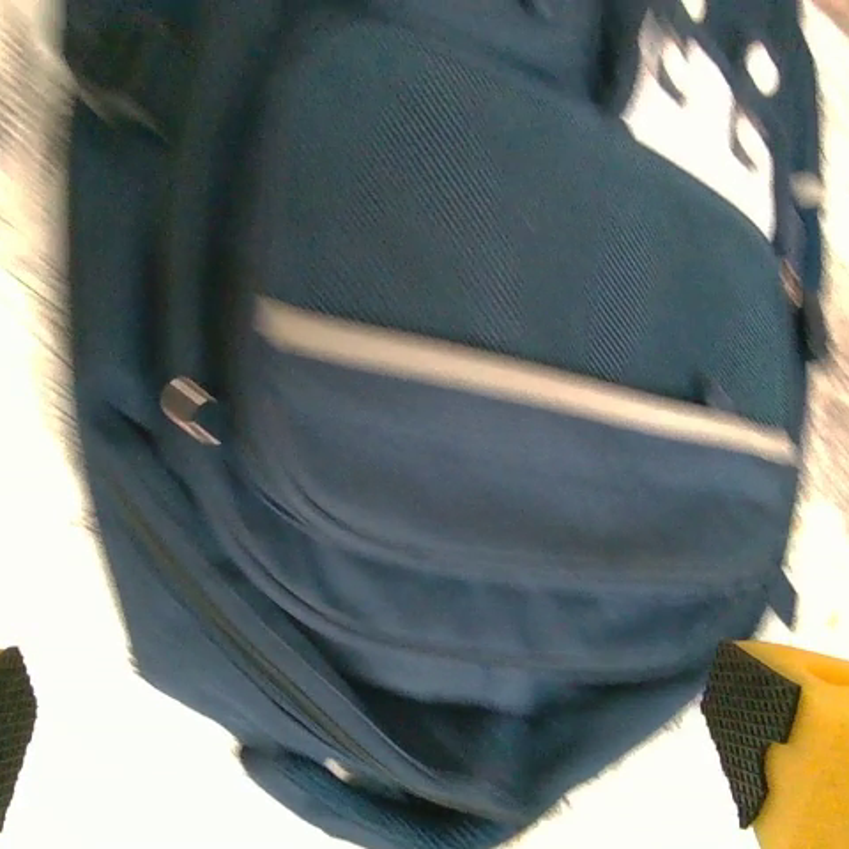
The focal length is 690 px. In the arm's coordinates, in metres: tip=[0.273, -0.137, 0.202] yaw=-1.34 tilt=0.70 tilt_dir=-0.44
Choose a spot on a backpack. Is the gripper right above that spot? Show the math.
Backpack: at (450, 328)
Where the gripper would land: (179, 576)
Error right in the picture ≈ 0.072 m
Error up in the picture ≈ 0.071 m
Picture right, in the arm's axes = (cos(yaw), sin(yaw)) = (cos(-1.34), sin(-1.34)) = (0.229, -0.973)
Picture up, in the arm's axes = (-sin(yaw), cos(yaw)) = (0.973, 0.229)
Move = error right × picture right + error up × picture up = 0.072 × (0.229, -0.973) + 0.071 × (0.973, 0.229) = (0.086, -0.054) m
Target = tip + move = (0.273, -0.137) + (0.086, -0.054) = (0.359, -0.191) m
Length of the move = √(0.086² + (-0.054)²) = 0.102 m
Lined up (within 0.02 m)? 0.102 ≥ 0.02, so no
